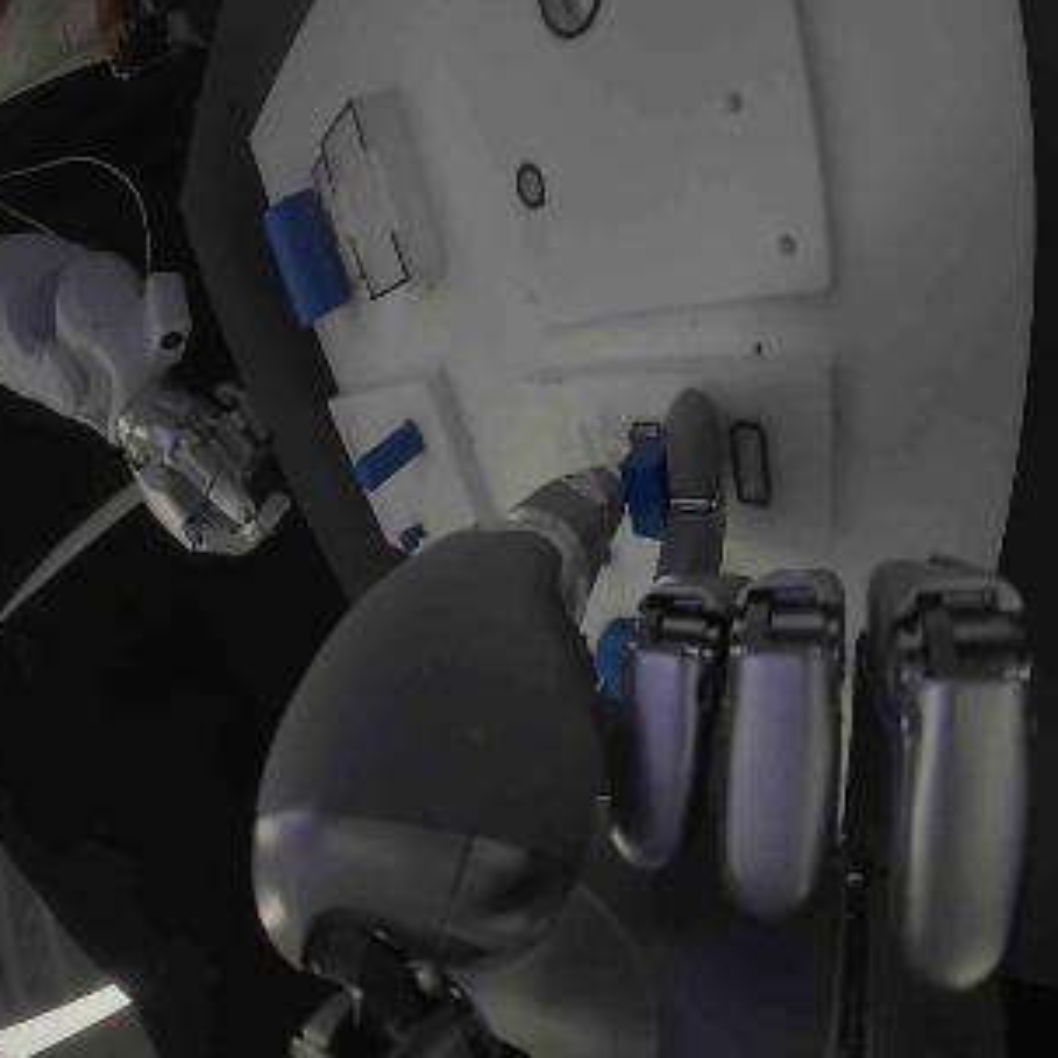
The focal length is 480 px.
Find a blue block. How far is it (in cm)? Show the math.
Pixel: (309, 256)
Opposite edges: (286, 200), (328, 311)
Size in pixels = sqrt((328 - 286)^2 + (311 - 200)^2) = 119 px
Physical size ≈ 5.7 cm
Depth = focal length * physical size / size in pixels = 480 * 5.7 / 119 = 23.0 cm
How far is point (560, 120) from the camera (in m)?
0.121
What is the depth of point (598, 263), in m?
0.139
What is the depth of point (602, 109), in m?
0.113
